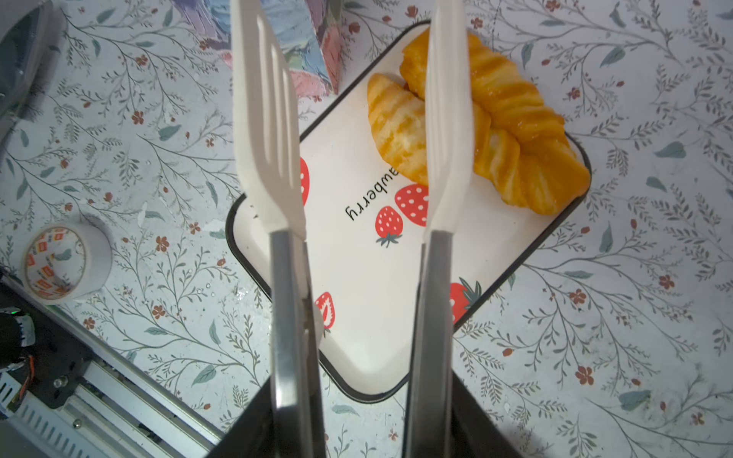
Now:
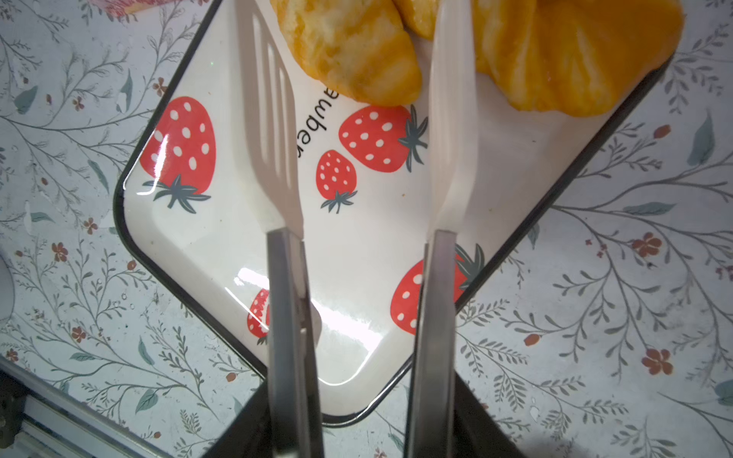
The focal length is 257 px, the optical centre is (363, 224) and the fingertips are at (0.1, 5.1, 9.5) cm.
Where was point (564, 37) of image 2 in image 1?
[533, 173]
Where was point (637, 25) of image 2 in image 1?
[568, 175]
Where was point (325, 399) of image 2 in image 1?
[357, 380]
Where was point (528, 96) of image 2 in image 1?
[513, 198]
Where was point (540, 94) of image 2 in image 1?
[519, 198]
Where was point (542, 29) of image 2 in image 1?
[522, 167]
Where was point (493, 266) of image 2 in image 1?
[486, 296]
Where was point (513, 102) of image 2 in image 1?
[504, 199]
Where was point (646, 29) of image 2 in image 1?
[572, 177]
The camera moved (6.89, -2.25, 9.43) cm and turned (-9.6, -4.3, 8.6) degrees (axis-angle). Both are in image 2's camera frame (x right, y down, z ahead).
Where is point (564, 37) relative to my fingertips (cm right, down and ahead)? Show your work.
In image 1: (533, 173)
Lens distortion: small, but non-square pixels can throw off triangulation
Depth by eye ≈ 13.2 cm
Right of the camera ≈ 10.4 cm
Down from the camera ≈ -9.0 cm
From the fingertips = (right, down, depth) - fingertips = (10.4, -9.0, 13.2) - (0.1, 5.1, 9.5) = (10.3, -14.1, 3.7) cm
Between the fingers? no
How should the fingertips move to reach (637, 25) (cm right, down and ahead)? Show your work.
In image 1: (568, 175)
Lens distortion: small, but non-square pixels can throw off triangulation
Depth by eye ≈ 12.6 cm
Right of the camera ≈ 13.5 cm
Down from the camera ≈ -9.1 cm
From the fingertips = (right, down, depth) - fingertips = (13.5, -9.1, 12.6) - (0.1, 5.1, 9.5) = (13.4, -14.2, 3.1) cm
Between the fingers? no
